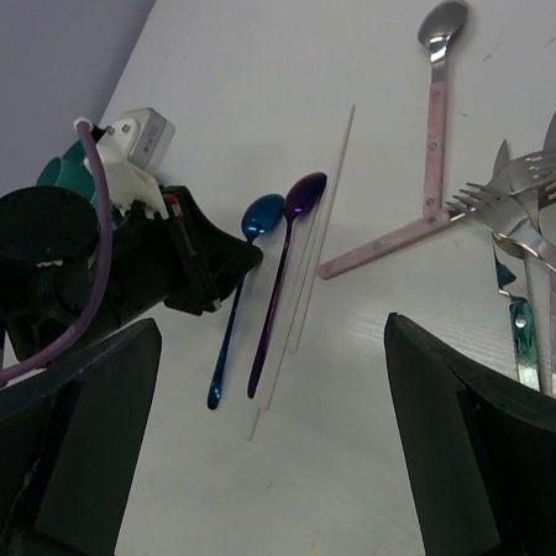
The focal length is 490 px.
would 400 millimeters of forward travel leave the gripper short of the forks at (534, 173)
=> No
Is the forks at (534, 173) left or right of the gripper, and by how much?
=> 16.1 centimeters to the right to line up with the forks at (534, 173).
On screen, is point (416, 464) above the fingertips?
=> No.
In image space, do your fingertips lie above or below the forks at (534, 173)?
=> The fingertips appear below the forks at (534, 173) in the 2D image.
